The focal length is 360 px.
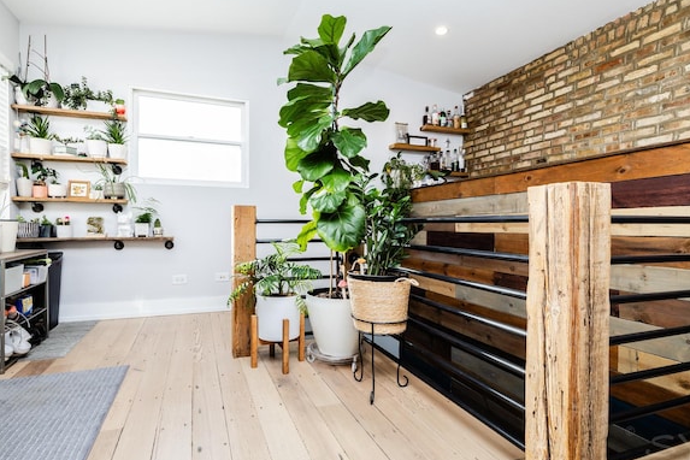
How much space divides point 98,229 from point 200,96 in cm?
157

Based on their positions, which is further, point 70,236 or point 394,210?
point 70,236

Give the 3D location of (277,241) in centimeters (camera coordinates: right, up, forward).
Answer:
(-42, -7, 224)

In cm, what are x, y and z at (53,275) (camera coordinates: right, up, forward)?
(-235, -36, 286)

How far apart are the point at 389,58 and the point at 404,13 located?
79 cm

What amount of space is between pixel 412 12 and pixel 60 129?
327cm

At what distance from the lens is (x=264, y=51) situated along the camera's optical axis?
374cm

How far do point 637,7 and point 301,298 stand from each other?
3.31m

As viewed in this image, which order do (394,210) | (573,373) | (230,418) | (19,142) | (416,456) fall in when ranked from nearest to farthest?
1. (573,373)
2. (416,456)
3. (230,418)
4. (394,210)
5. (19,142)

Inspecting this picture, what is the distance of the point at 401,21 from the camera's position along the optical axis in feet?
10.8

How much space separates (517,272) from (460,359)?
0.99 m

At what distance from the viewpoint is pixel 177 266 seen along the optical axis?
3480mm

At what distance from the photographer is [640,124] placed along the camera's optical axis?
2.79 meters

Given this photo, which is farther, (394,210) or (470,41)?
(470,41)

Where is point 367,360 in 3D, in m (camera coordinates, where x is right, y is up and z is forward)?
(0.13, -0.77, 2.17)

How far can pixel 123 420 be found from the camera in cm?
149

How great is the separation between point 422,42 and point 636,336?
335cm

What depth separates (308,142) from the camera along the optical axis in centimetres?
168

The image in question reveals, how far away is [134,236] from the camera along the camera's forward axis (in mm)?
3203

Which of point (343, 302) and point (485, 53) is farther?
point (485, 53)

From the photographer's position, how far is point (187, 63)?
347cm

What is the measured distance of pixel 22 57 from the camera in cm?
301

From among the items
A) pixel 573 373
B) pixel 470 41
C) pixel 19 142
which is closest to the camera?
pixel 573 373
